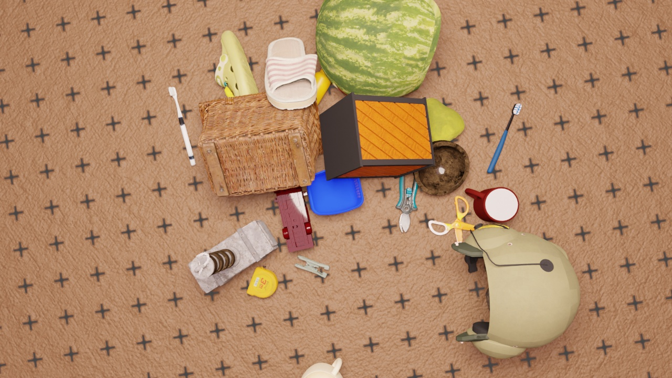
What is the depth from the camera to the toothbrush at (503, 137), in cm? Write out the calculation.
Edges: (519, 103), (488, 173)
Actual size across the line of sight ≈ 16.9 cm
Apparent size = sqrt((519 - 488)^2 + (173 - 103)^2) = 77 px
Focal length ≈ 480 px
Distance from the camera = focal length * actual size / apparent size = 480 * 16.9 / 77 = 105.4 cm
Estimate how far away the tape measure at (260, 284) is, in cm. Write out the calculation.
Edges: (269, 270), (257, 297)
Actual size across the line of sight ≈ 6.5 cm
Apparent size = sqrt((269 - 257)^2 + (297 - 270)^2) = 30 px
Distance from the camera = focal length * actual size / apparent size = 480 * 6.5 / 30 = 104.0 cm
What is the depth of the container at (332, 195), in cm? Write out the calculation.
Edges: (307, 192), (362, 192)
Actual size across the line of sight ≈ 12.0 cm
Apparent size = 362 - 307 = 55 px
Distance from the camera = focal length * actual size / apparent size = 480 * 12.0 / 55 = 104.7 cm
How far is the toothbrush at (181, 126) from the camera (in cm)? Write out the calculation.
Edges: (171, 87), (194, 165)
Actual size across the line of sight ≈ 18.4 cm
Apparent size = sqrt((194 - 171)^2 + (165 - 87)^2) = 81 px
Distance from the camera = focal length * actual size / apparent size = 480 * 18.4 / 81 = 109.0 cm
